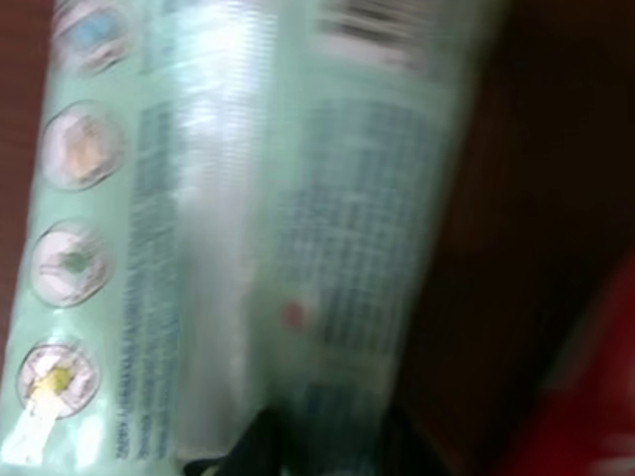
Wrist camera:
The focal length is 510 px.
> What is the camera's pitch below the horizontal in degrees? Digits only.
88
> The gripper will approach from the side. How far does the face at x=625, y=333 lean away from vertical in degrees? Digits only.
74
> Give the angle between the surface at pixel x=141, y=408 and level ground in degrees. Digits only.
3
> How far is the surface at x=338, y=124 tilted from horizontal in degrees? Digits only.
1
